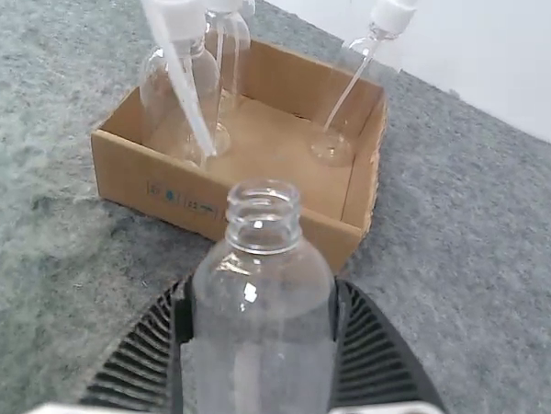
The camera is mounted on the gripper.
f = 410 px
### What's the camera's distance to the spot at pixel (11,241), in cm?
around 22.8 centimetres

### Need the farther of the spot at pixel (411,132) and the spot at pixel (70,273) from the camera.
the spot at pixel (411,132)

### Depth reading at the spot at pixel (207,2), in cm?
around 22.7 centimetres

